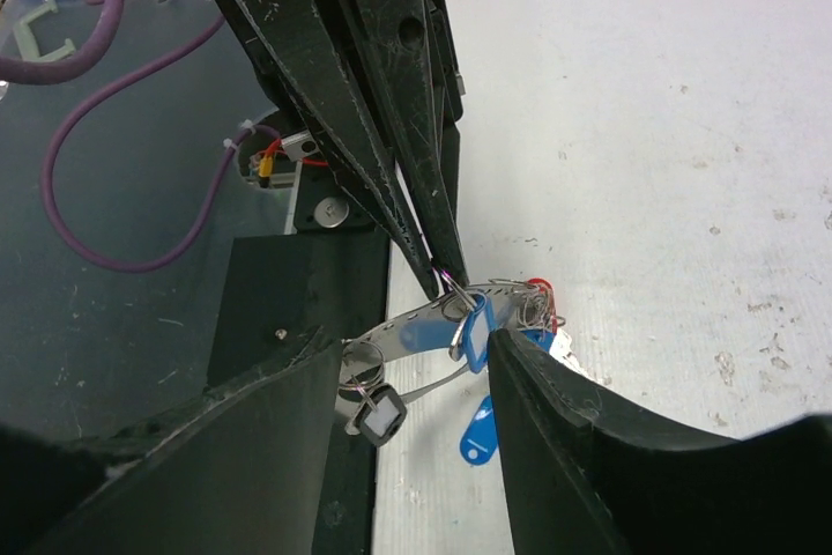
Relative to the hand, does the blue tag at (477, 330) fall on the left or right? right
How far must you still advance to be level with the blue tag at (477, 330) in cm? 1.5cm
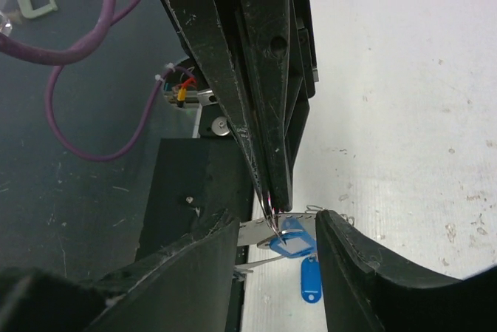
Relative to the hand, does the blue tag at (311, 275) fall on the left or right? right
How far must you still advance to be level with the blue tag at (311, 275) in cm? 5.8cm
